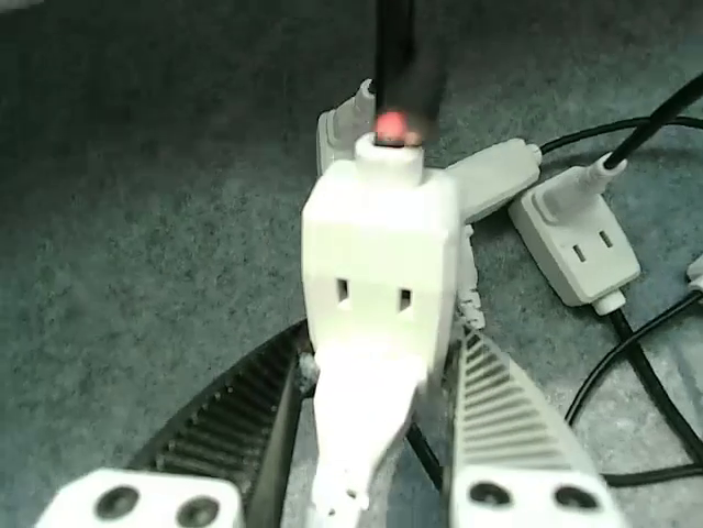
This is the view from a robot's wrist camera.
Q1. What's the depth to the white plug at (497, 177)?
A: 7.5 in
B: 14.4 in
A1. A

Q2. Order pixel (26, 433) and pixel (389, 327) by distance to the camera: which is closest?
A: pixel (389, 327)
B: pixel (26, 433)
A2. A

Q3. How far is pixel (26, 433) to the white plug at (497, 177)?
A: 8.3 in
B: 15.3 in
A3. A

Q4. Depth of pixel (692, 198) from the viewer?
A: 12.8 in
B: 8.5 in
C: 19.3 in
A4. B

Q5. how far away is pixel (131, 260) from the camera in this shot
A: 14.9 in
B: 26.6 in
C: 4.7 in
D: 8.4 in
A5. D

